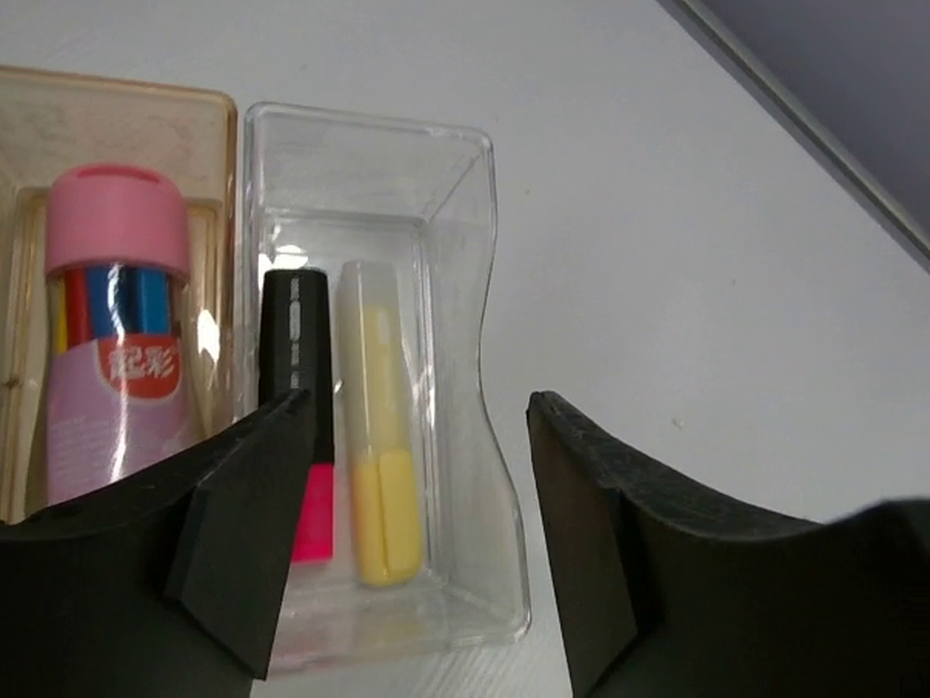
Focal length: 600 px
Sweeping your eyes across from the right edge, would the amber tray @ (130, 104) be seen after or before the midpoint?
After.
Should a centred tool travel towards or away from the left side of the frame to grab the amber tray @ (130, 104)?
Towards.
